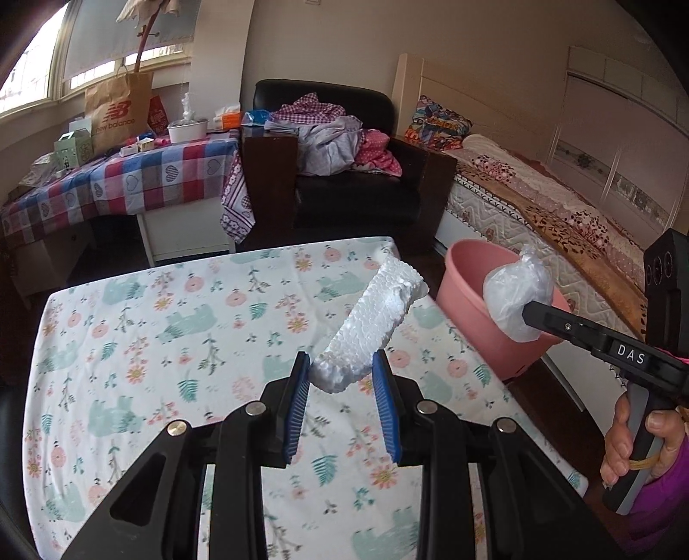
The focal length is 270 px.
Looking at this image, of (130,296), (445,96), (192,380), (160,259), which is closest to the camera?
(192,380)

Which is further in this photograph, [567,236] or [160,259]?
[160,259]

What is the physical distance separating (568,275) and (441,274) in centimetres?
62.8

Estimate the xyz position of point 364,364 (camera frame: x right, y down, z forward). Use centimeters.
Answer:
(1.0, 3.5, 12.7)

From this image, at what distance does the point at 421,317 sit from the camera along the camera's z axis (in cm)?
29.4

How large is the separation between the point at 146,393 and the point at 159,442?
6.75 inches

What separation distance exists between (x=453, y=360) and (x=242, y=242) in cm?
89.1

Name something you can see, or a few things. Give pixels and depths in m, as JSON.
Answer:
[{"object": "white foam block", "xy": [370, 327], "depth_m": 0.144}]

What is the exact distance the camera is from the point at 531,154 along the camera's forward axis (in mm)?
1950

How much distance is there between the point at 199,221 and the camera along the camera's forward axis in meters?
0.86

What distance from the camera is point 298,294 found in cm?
29.9

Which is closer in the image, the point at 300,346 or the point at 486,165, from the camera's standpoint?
the point at 300,346

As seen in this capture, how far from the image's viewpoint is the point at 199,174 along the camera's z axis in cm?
73.5

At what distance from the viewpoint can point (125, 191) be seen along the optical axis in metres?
0.62

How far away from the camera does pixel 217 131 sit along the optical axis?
3.074ft

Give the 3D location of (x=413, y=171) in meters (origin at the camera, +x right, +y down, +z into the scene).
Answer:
(0.321, -0.551, 1.088)

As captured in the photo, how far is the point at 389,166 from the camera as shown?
3.787 feet

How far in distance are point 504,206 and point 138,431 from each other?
1207mm
